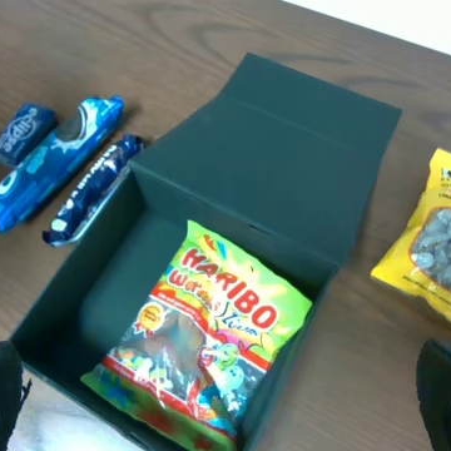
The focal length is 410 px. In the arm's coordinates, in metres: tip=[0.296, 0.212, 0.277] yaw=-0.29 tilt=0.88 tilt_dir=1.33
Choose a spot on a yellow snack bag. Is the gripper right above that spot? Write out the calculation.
Yellow snack bag: pixel (446, 263)
Where the gripper would land: (231, 406)
Gap right in the image ~ 0.196 m
Gap up in the image ~ 0.118 m
Image right, in the arm's axes = (cos(yaw), sin(yaw)) = (cos(-0.29), sin(-0.29)) = (0.958, -0.286)
Image up, in the arm's axes = (-sin(yaw), cos(yaw)) = (0.286, 0.958)
Move = gap right * image right + gap up * image up = 0.196 * (0.958, -0.286) + 0.118 * (0.286, 0.958) = (0.222, 0.057) m
Target = tip + move = (0.296, 0.212) + (0.222, 0.057) = (0.518, 0.269) m
Length of the move = sqrt(0.222**2 + 0.057**2) = 0.229 m
Lined up (within 0.02 m)? 0.229 >= 0.02, so no
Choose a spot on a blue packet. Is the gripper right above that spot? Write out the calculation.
Blue packet: pixel (64, 150)
Where the gripper would land: (231, 406)
Gap right in the image ~ -0.170 m
Gap up in the image ~ 0.240 m
Image right, in the arm's axes = (cos(yaw), sin(yaw)) = (cos(-0.29), sin(-0.29)) = (0.958, -0.286)
Image up, in the arm's axes = (-sin(yaw), cos(yaw)) = (0.286, 0.958)
Move = gap right * image right + gap up * image up = -0.170 * (0.958, -0.286) + 0.240 * (0.286, 0.958) = (-0.094, 0.279) m
Target = tip + move = (0.296, 0.212) + (-0.094, 0.279) = (0.202, 0.491) m
Length of the move = sqrt((-0.094)**2 + 0.279**2) = 0.294 m
Lined up (within 0.02 m)? 0.294 >= 0.02, so no
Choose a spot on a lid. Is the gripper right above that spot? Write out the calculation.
Lid: pixel (276, 149)
Where the gripper would land: (231, 406)
Gap right in the image ~ 0.050 m
Gap up in the image ~ 0.242 m
Image right, in the arm's axes = (cos(yaw), sin(yaw)) = (cos(-0.29), sin(-0.29)) = (0.958, -0.286)
Image up, in the arm's axes = (-sin(yaw), cos(yaw)) = (0.286, 0.958)
Move = gap right * image right + gap up * image up = 0.050 * (0.958, -0.286) + 0.242 * (0.286, 0.958) = (0.117, 0.218) m
Target = tip + move = (0.296, 0.212) + (0.117, 0.218) = (0.413, 0.430) m
Length of the move = sqrt(0.117**2 + 0.218**2) = 0.247 m
Lined up (within 0.02 m)? 0.247 >= 0.02, so no
